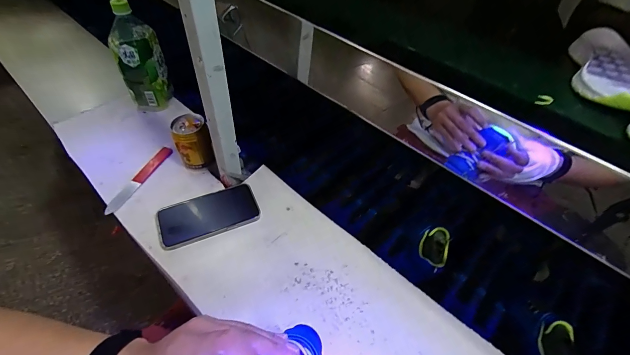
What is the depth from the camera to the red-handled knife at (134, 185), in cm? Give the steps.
Edges: (169, 148), (105, 214)
Actual size parallel to the image plane ≈ 17.4 cm
Apparent size = √((169 - 105)² + (214 - 148)²) = 92 px
Focal length ≈ 300 px
Distance from the camera = focal length × actual size / apparent size = 300 × 17.4 / 92 = 56.7 cm
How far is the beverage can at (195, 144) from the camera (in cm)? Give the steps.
Edges: (183, 114), (202, 168)
Actual size parallel to the image plane ≈ 10.8 cm
Apparent size = √((202 - 183)² + (168 - 114)²) = 57 px
Distance from the camera = focal length × actual size / apparent size = 300 × 10.8 / 57 = 56.8 cm
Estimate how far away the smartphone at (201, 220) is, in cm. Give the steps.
Edges: (159, 232), (256, 200)
Actual size parallel to the image plane ≈ 17.7 cm
Apparent size = √((256 - 159)² + (232 - 200)²) = 102 px
Distance from the camera = focal length × actual size / apparent size = 300 × 17.7 / 102 = 52.1 cm
